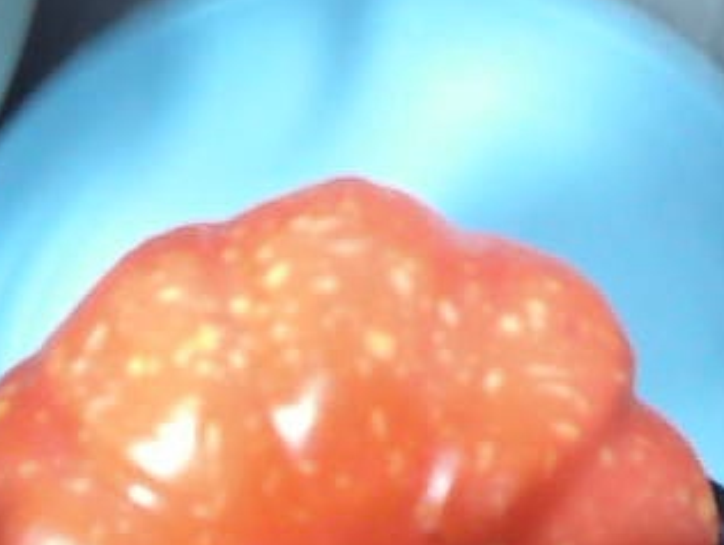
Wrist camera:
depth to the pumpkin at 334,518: 86 millimetres.
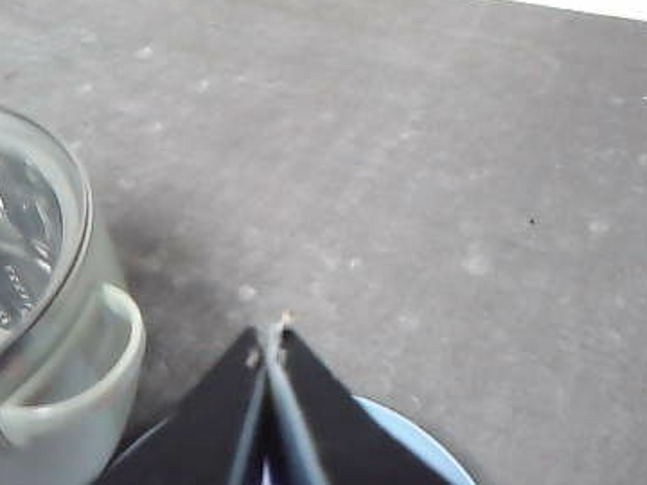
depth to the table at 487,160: 591 millimetres.
